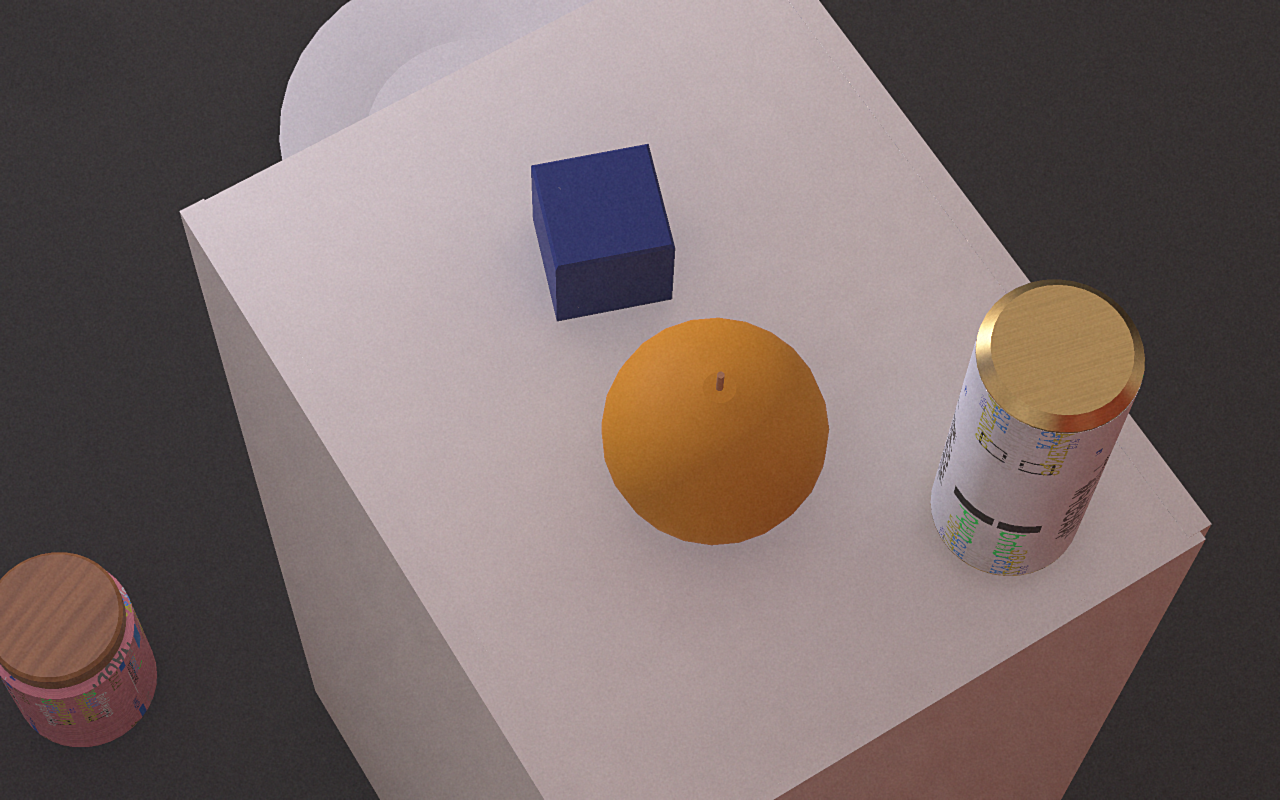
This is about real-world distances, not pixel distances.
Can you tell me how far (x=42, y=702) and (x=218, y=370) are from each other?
25.4 centimetres

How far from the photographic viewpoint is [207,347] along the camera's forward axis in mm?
1630

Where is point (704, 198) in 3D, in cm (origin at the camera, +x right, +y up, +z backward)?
(2.4, 7.5, -103.7)

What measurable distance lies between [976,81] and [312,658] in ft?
1.856

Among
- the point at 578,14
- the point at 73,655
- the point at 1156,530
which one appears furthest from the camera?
the point at 73,655

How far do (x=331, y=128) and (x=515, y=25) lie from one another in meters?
0.134

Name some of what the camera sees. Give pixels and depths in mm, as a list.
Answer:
- can (1035, 425): 858 mm
- block (603, 232): 981 mm

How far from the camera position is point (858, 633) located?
967 mm

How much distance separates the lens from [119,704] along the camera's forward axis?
4.883ft

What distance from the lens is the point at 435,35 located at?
5.621 ft

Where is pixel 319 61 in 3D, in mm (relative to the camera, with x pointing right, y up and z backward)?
(-196, 207, -1695)

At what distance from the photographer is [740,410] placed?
3.028 ft

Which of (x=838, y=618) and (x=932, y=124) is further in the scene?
(x=932, y=124)

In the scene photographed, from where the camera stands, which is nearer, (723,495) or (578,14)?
(723,495)

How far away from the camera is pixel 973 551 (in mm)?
961

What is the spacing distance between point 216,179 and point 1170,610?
62.0cm

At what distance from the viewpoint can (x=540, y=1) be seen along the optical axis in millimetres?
1718

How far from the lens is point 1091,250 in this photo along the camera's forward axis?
166.7cm
